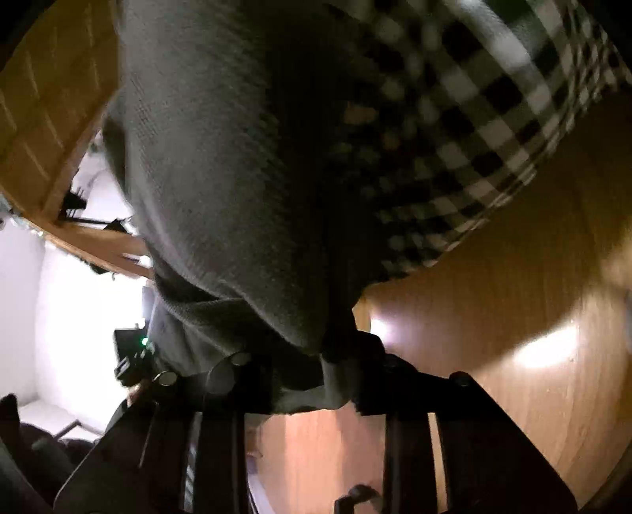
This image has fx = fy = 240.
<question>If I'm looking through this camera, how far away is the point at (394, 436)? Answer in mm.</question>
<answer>~49 millimetres</answer>
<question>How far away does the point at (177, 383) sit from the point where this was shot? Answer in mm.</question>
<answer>~64 millimetres</answer>
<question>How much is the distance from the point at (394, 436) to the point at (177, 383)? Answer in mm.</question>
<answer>~69 millimetres</answer>
